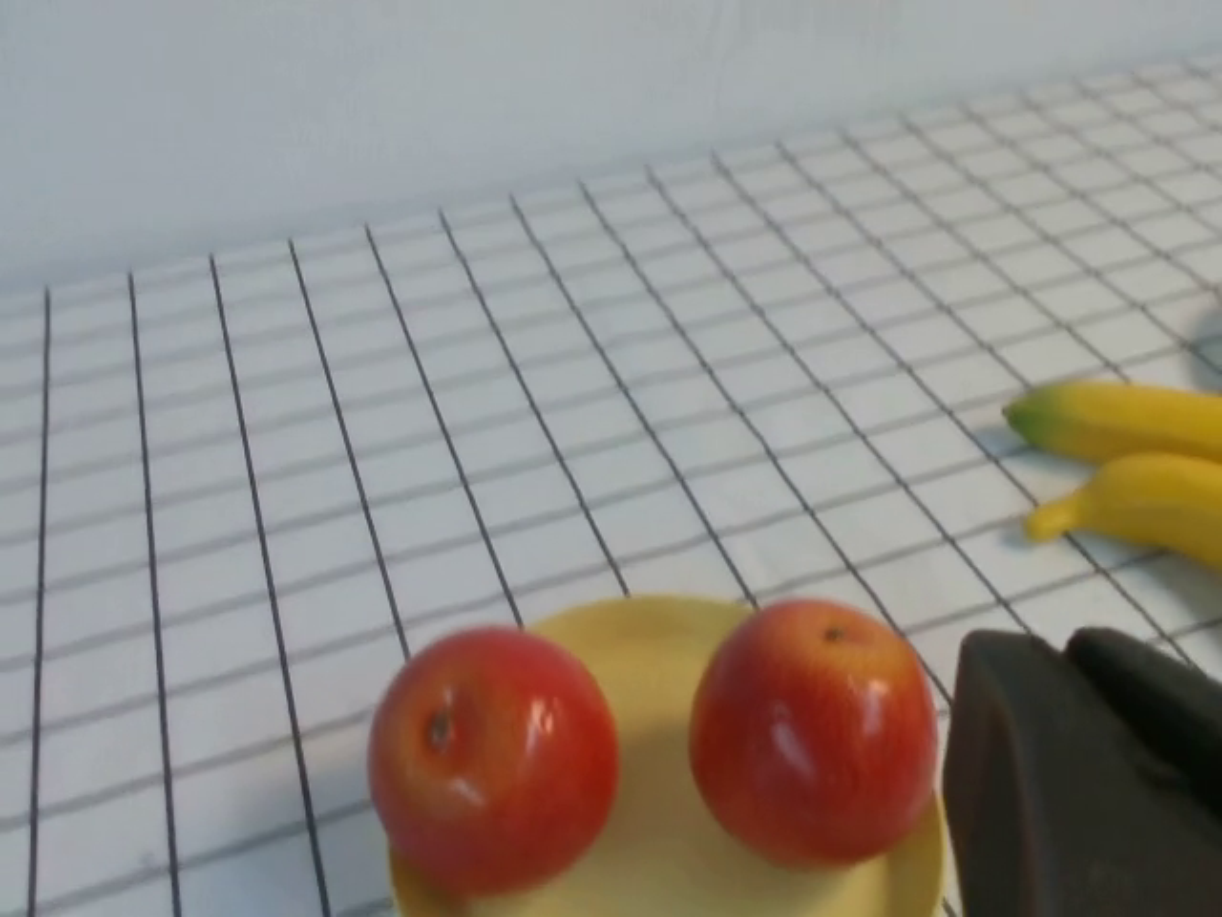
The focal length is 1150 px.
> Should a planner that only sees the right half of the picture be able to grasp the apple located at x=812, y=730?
yes
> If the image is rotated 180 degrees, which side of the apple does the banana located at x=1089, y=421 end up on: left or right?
left
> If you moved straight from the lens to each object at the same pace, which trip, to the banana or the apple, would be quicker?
the apple
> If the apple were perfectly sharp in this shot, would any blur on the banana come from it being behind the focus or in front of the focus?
behind the focus
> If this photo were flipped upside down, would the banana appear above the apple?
no
